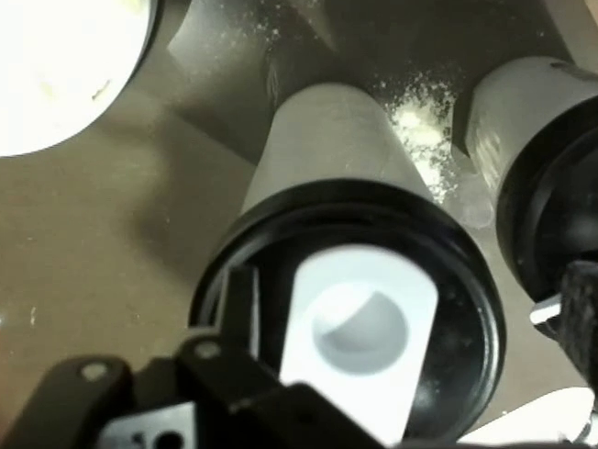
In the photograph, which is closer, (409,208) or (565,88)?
(409,208)

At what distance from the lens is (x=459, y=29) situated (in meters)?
0.35

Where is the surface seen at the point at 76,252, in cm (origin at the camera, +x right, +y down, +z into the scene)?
(-13.7, 1.7, 41.1)

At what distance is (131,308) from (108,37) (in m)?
0.19

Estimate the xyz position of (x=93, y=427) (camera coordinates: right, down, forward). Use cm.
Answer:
(-3.1, 3.0, 9.9)

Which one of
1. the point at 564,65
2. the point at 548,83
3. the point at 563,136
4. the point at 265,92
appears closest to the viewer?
the point at 563,136

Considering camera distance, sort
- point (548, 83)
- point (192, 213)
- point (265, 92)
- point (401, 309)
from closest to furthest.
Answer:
point (401, 309)
point (548, 83)
point (265, 92)
point (192, 213)

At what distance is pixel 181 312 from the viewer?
429 mm

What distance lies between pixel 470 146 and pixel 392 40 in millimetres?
69

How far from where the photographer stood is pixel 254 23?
35.2 centimetres

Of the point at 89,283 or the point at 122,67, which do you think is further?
the point at 89,283

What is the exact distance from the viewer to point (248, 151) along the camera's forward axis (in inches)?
15.02

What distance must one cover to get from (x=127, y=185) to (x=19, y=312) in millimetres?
119

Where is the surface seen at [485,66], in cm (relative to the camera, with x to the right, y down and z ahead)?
(10.0, -8.4, 36.2)

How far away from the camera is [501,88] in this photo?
1.086ft

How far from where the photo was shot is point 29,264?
415mm

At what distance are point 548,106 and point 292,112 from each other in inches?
4.58

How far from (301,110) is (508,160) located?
0.318 feet

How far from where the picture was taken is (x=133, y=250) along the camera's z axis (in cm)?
41.0

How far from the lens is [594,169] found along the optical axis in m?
0.23

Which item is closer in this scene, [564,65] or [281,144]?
[281,144]

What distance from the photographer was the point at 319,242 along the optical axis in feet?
0.58

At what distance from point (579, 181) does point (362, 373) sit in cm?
11.7
